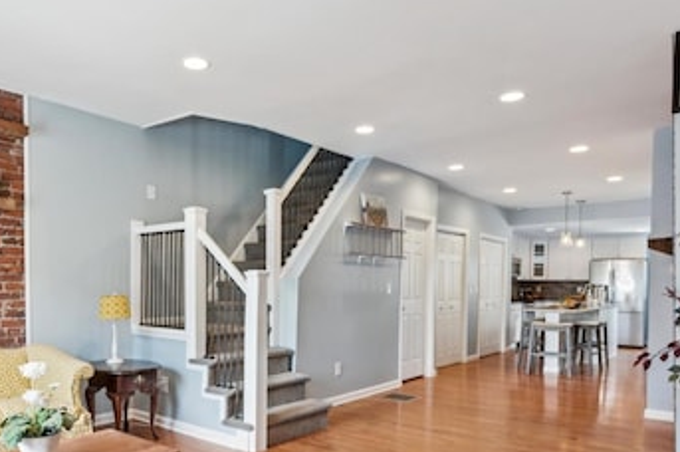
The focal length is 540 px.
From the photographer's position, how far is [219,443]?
12.8 feet

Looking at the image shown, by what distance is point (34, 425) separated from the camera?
199 centimetres

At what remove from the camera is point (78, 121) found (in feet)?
13.9

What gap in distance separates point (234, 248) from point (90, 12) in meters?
3.50

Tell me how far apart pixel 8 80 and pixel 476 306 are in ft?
24.5

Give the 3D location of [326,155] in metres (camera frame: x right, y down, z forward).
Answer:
(-0.20, -0.75, 6.24)

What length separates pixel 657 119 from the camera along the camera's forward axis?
200 inches

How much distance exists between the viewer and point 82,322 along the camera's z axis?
411 centimetres

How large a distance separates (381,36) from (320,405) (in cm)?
289

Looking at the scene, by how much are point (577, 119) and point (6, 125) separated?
448 centimetres

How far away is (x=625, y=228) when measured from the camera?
1108 centimetres

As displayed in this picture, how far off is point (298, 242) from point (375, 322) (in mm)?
1501

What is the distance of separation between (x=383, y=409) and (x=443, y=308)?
300 cm

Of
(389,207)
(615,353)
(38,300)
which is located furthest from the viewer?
(615,353)

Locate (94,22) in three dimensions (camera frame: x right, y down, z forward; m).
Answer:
(-1.31, -1.07, 2.84)

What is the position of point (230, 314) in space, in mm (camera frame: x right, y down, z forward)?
(-977, 787, 4650)

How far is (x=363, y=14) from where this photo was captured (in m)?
2.95

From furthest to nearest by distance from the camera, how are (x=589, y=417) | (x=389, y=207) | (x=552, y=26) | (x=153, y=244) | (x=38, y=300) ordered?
(x=389, y=207), (x=589, y=417), (x=153, y=244), (x=38, y=300), (x=552, y=26)

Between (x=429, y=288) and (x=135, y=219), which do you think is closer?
(x=135, y=219)

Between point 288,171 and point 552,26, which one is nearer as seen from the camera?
point 552,26

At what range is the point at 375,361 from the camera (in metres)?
6.12

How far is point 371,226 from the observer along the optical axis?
6.02 metres

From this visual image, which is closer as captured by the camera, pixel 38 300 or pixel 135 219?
pixel 38 300
